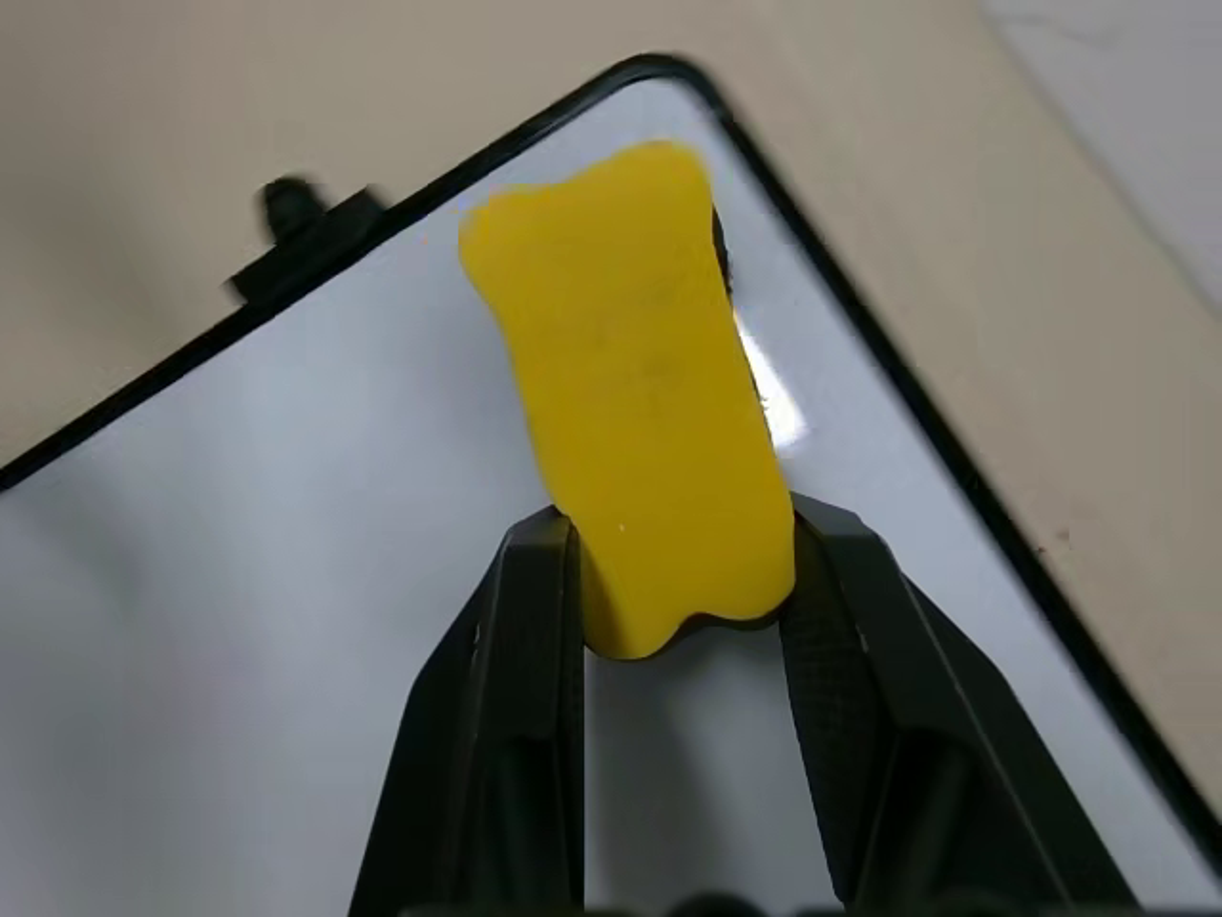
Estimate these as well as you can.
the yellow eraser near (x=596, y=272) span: 2.2in
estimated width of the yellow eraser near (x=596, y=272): 1.1in
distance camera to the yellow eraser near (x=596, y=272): 3.7in
